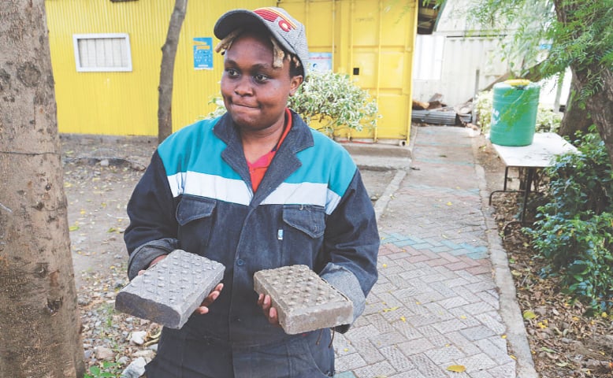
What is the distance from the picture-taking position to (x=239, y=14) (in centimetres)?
150

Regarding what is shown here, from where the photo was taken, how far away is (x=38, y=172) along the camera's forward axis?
209 centimetres

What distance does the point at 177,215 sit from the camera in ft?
5.42

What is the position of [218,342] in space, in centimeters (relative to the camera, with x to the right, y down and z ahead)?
(-31, 55, 165)

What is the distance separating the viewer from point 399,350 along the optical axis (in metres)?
3.47

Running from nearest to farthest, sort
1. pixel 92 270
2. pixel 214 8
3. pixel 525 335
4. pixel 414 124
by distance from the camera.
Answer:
pixel 525 335 → pixel 92 270 → pixel 214 8 → pixel 414 124

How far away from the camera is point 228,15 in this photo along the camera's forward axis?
152cm

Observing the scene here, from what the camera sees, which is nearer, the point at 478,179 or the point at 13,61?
the point at 13,61

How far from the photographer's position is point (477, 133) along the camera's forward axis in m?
13.8

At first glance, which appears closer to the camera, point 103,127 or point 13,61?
point 13,61

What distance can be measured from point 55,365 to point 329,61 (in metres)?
8.24

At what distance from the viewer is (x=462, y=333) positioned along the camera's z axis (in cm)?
369

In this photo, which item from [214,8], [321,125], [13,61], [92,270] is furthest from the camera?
[214,8]

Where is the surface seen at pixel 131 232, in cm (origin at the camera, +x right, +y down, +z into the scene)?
(-66, 16, 174)

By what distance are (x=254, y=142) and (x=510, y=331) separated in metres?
3.01

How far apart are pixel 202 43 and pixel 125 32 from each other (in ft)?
6.48

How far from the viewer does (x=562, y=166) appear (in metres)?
5.19

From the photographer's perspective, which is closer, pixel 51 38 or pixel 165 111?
pixel 165 111

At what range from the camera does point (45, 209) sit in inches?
85.0

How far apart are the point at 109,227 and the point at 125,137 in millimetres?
5847

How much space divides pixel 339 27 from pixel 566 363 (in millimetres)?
7617

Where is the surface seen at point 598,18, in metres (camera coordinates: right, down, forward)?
(2.20, -1.28, 3.49)

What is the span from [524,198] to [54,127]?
18.3ft
